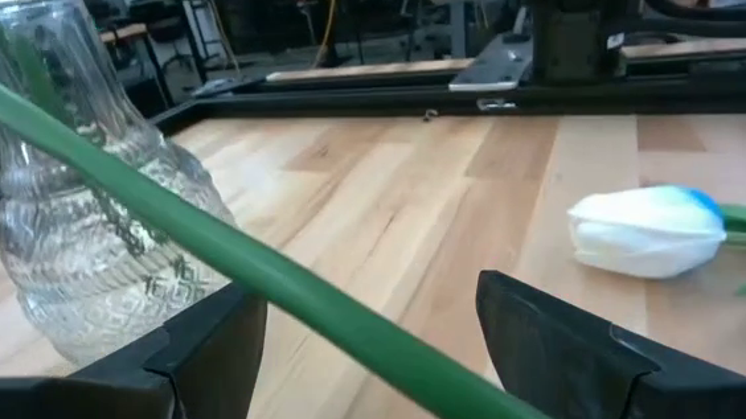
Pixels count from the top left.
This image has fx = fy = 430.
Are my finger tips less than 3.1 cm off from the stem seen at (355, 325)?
No.
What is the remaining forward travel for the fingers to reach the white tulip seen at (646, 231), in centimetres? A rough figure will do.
4 cm.
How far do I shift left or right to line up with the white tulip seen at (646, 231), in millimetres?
Right by 96 mm.
